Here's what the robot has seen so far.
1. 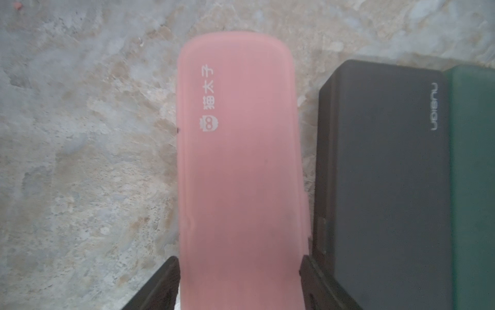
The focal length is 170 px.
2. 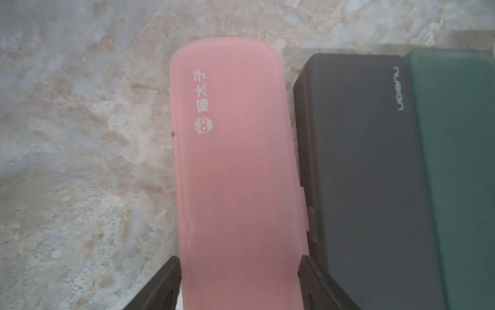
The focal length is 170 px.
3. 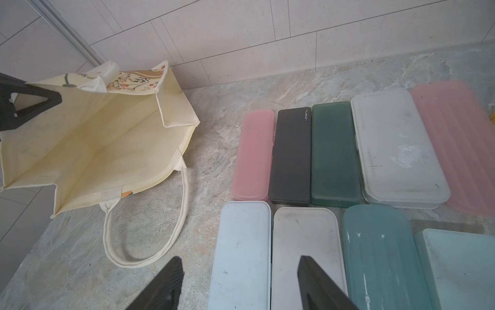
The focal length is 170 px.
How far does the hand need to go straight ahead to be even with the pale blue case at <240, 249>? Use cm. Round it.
12 cm
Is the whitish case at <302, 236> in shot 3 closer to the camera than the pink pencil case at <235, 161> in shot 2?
No
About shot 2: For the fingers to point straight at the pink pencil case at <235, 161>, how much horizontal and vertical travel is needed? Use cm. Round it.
Left 0 cm, up 4 cm
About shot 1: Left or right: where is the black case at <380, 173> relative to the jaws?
Right
